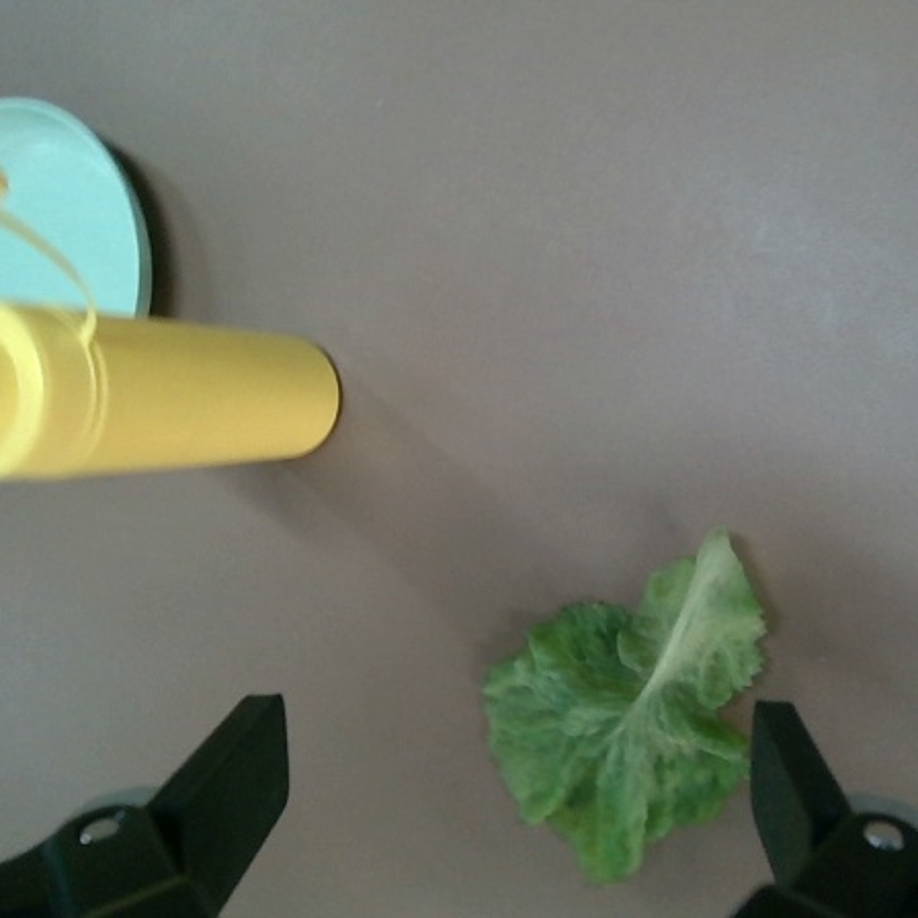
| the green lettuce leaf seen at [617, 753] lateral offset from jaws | 3 cm to the right. |
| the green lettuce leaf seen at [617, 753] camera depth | 35 cm. |
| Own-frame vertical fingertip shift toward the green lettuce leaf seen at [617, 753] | Down. |
